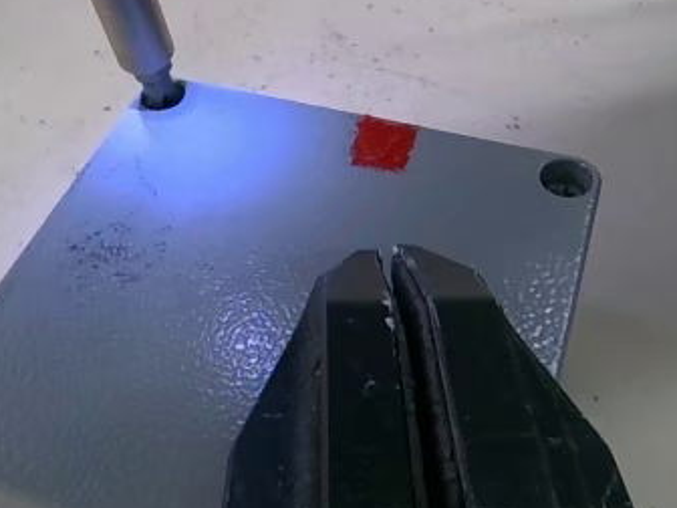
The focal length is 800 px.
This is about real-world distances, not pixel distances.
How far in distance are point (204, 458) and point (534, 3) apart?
0.602 feet

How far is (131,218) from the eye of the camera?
0.401ft

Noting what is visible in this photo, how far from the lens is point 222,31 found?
23.5 centimetres

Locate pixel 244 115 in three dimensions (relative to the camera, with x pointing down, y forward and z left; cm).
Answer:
(-2.3, 13.0, 1.6)

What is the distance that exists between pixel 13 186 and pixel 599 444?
17.5 centimetres

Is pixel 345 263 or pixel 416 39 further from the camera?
pixel 416 39

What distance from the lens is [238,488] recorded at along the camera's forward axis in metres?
0.06

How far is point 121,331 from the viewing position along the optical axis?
0.12 meters

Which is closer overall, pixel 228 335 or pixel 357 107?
pixel 228 335

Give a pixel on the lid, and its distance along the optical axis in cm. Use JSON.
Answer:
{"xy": [152, 295], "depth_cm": 11.6}

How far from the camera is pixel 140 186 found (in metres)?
0.12

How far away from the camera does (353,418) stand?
6.6 cm

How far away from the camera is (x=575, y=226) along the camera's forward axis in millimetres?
117

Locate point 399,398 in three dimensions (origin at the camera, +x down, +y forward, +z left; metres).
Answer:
(0.012, 0.069, -0.005)

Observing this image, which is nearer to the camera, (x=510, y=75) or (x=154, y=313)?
(x=154, y=313)

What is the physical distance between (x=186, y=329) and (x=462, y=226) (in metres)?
0.04

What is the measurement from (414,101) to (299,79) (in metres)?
0.03

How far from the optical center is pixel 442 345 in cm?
7.2
